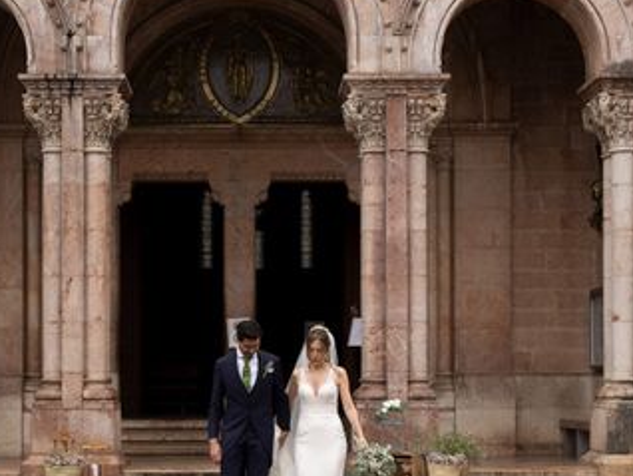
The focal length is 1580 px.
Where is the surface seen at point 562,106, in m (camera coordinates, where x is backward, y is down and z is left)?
(-20.93, -1.73, -3.23)

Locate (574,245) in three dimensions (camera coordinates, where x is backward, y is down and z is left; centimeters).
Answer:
(-2077, 11, -337)

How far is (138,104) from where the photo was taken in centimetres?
2144

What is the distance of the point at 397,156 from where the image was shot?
57.7 ft

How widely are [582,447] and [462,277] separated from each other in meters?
2.66

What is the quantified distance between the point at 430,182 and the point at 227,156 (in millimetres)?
2789

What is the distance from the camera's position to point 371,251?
17.5 m

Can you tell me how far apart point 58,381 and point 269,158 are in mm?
5279

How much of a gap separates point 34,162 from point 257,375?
942cm

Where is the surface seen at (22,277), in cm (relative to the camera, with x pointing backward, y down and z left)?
(-2031, 52, 380)

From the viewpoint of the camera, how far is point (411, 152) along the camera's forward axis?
17.7 meters

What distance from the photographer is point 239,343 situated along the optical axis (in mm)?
11829

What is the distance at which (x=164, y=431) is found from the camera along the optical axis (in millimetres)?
20411

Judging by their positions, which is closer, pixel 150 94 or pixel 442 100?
pixel 442 100

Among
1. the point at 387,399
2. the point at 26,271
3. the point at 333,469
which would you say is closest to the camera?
the point at 333,469

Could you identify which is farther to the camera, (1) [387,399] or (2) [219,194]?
(2) [219,194]

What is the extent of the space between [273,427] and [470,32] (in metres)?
10.2

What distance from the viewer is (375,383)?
17.4 meters

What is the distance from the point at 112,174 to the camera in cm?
1936

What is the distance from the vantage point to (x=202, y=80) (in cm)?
2154

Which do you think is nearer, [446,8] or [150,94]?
[446,8]

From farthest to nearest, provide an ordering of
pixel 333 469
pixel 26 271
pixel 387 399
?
pixel 26 271, pixel 387 399, pixel 333 469

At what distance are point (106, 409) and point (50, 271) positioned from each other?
65.2 inches
